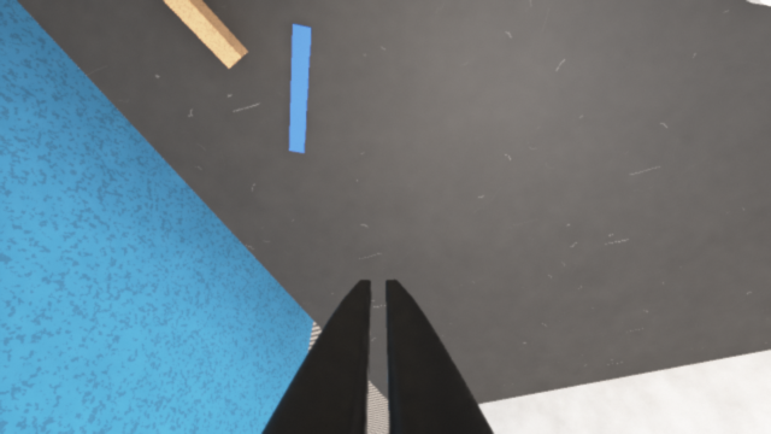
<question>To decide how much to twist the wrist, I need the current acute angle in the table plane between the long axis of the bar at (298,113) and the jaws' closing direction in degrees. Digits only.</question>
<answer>79</answer>
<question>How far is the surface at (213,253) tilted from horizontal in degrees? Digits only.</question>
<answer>90</answer>
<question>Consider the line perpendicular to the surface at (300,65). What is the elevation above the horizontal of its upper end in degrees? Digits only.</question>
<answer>90</answer>
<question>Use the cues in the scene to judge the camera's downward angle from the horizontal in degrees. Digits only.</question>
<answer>52</answer>
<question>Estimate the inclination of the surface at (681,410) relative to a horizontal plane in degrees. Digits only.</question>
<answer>90</answer>
